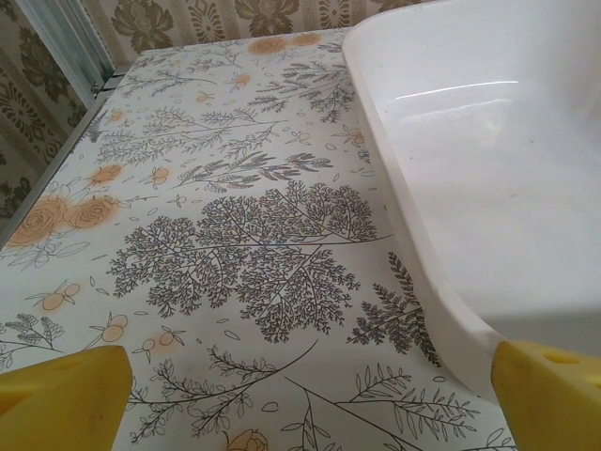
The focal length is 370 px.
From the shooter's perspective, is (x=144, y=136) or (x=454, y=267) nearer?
(x=454, y=267)

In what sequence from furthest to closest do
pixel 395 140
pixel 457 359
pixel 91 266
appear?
pixel 395 140 > pixel 91 266 > pixel 457 359

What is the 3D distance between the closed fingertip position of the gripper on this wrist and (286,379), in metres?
0.075

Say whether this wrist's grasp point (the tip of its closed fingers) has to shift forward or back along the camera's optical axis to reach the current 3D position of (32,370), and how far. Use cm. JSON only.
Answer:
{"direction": "back", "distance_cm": 1.7}

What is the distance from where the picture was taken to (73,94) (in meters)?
0.416

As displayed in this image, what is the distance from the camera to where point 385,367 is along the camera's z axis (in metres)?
0.158

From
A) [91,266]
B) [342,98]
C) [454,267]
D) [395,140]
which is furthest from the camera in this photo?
[342,98]

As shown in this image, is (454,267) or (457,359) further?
(454,267)

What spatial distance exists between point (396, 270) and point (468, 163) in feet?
0.299

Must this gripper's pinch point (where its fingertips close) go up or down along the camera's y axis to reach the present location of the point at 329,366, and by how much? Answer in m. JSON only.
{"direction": "down", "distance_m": 0.028}

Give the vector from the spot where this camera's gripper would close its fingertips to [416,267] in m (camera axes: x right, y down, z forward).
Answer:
(0.036, -0.020, 0.030)

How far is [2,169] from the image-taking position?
32.6 cm

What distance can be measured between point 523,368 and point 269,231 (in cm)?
15.4

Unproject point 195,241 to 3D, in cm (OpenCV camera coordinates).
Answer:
(-6.4, 0.9, 21.8)

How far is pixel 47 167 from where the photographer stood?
370 millimetres

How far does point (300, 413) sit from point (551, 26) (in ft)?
0.895

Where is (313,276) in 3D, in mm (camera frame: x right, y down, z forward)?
(5, 26, 192)

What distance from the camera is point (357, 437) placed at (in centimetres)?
14.2

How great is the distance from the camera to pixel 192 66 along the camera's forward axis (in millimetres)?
369

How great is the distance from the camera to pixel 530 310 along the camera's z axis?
16.3 cm

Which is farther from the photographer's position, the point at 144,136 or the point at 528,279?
the point at 144,136

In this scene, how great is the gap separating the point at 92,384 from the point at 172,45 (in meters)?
0.435

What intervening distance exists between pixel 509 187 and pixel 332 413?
158 mm

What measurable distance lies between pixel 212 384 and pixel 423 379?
0.301 feet

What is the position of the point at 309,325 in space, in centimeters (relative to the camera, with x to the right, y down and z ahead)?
(0.3, 4.8, 17.5)

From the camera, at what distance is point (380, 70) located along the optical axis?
255 mm

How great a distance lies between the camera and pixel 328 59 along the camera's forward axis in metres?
0.341
